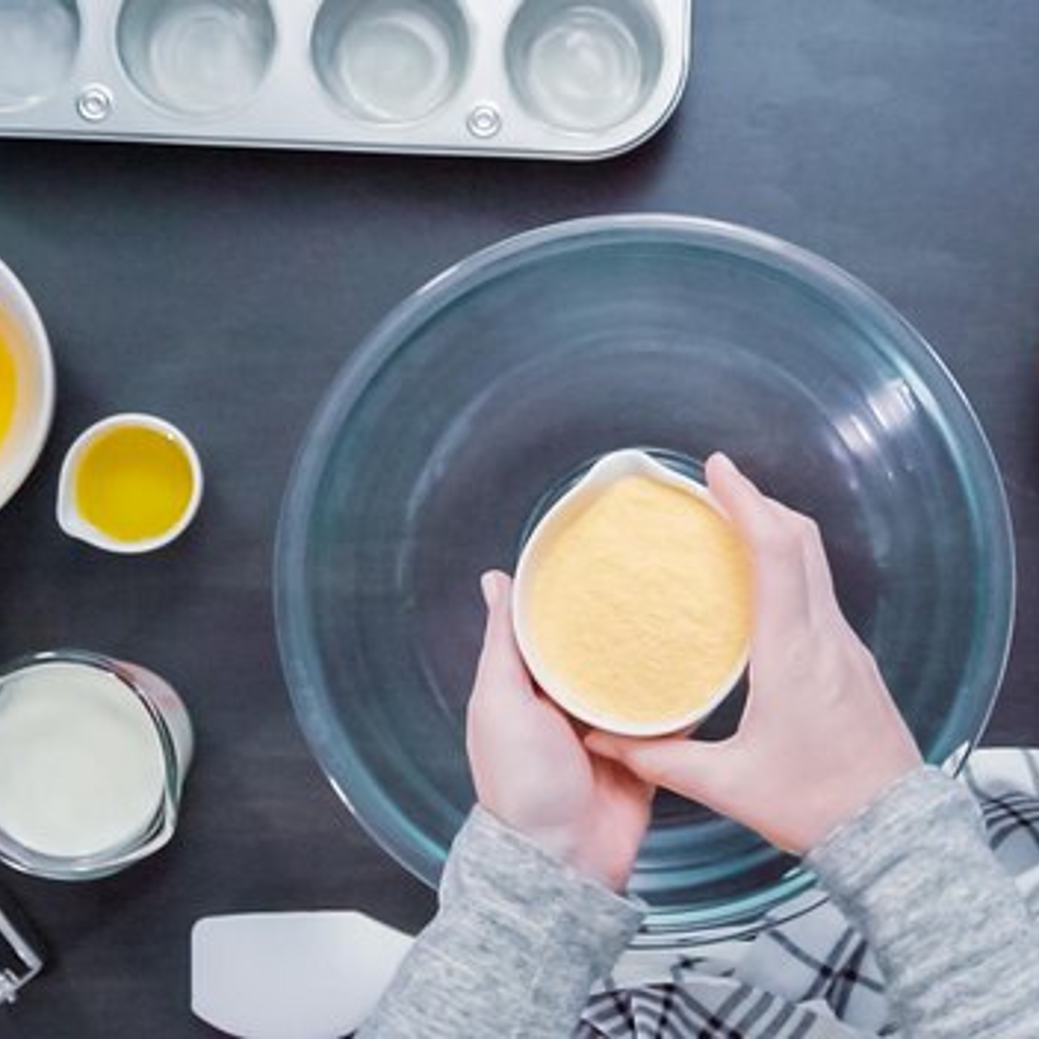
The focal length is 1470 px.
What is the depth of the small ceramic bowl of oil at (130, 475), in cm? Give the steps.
Opposite edges: (58, 483), (204, 483)
Real span ≈ 8.4 cm
Span in the image = 204 - 58 = 146 px
Distance from the camera = focal length × real span / span in the image = 1470 × 8.4 / 146 = 84.6 cm
